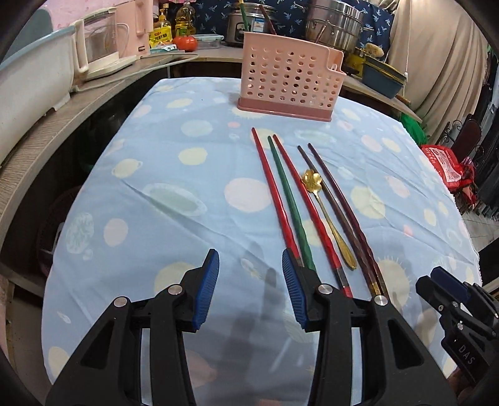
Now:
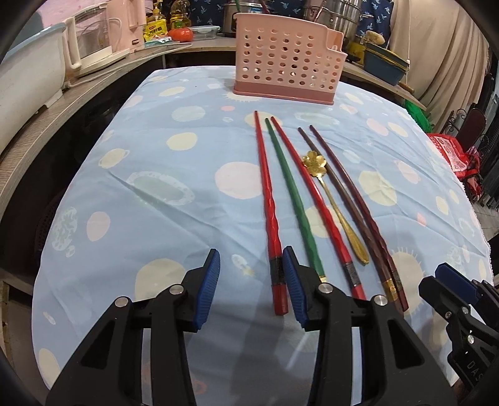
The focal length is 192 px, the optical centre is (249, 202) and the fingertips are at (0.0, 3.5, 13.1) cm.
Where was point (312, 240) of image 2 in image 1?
[308, 248]
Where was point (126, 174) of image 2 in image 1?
[141, 185]
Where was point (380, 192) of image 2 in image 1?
[370, 207]
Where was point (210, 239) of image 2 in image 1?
[222, 246]
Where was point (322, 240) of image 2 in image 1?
[316, 248]
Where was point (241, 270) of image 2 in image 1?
[248, 272]
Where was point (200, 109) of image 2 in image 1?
[208, 124]
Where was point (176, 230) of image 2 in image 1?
[192, 238]
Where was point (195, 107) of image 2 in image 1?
[202, 122]
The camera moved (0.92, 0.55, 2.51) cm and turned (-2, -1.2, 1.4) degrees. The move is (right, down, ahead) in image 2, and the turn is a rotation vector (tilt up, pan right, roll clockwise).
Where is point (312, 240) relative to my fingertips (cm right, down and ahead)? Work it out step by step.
In image 1: (308, 248)
Lens distortion: small
Without the rotation = (308, 248) rotated by (2, 1.2, -1.4) degrees = (313, 240)
Disparity in x = 313 - 312 = 1 px, too small to triangulate
Estimated depth: about 13.9 cm
Right of the camera: about 4.8 cm
Down from the camera: about 2.9 cm
Offset = (right, down, depth) - fingertips = (4.8, 2.9, 13.9) - (0.0, 3.5, 13.1) = (4.8, -0.6, 0.8) cm
Would the fingertips close on that exact spot? maybe
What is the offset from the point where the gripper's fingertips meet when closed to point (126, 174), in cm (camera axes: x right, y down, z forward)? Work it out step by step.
In image 1: (141, 185)
Lens distortion: too large to triangulate
Estimated depth: about 16.6 cm
Right of the camera: about -12.6 cm
Down from the camera: about -2.9 cm
Offset = (right, down, depth) - fingertips = (-12.6, -2.9, 16.6) - (0.0, 3.5, 13.1) = (-12.6, -6.4, 3.5) cm
Would the fingertips close on that exact spot? no
